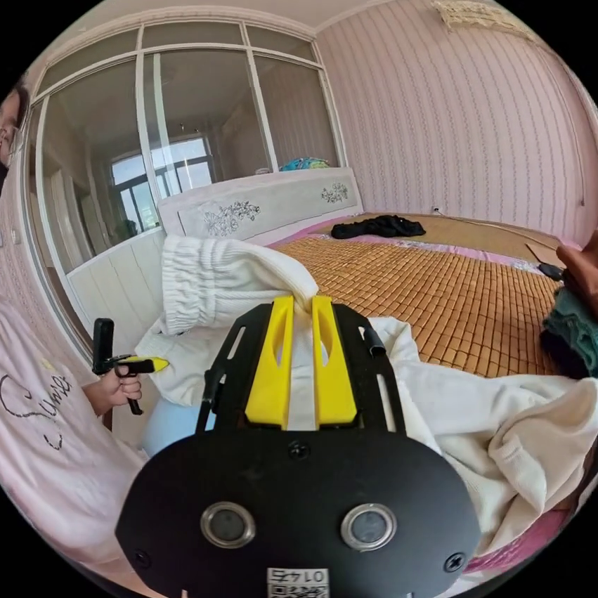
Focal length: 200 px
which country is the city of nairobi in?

nairobi is in kenya.

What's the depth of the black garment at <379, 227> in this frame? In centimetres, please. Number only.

108.4

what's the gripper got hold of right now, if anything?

its yellow jaws are on a piece of white clothing.

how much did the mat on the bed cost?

i can't tell what it cost from a photo.

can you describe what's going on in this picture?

a black gripper with yellow jaws is handling white clothing by a bed with a brown tiled mat, while a person in a pink top holds another yellow-tipped gripper at the left, in a room with pink striped walls.

